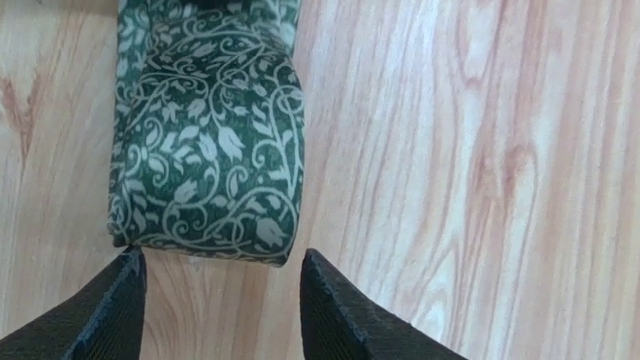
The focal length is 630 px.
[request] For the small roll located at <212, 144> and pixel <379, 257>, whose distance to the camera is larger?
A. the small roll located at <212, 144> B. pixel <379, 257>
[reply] B
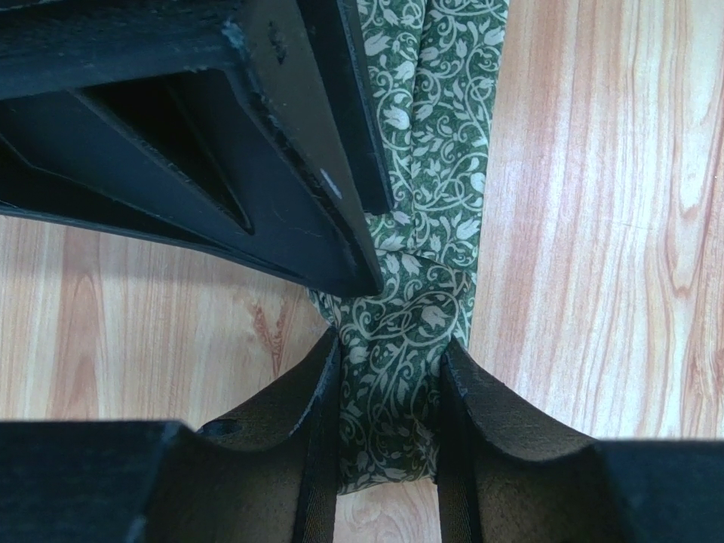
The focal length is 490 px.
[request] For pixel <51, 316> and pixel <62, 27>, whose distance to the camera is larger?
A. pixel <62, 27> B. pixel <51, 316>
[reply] B
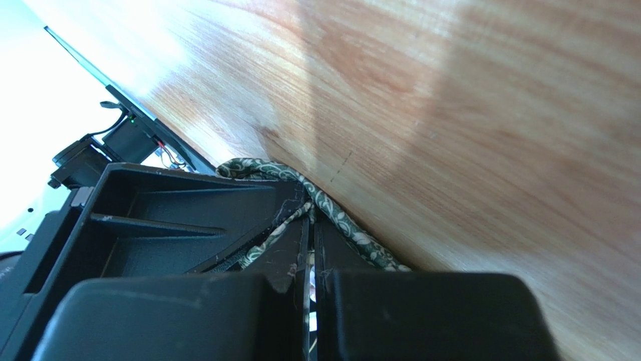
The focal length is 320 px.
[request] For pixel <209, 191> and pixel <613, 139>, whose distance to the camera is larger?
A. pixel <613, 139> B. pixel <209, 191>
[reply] B
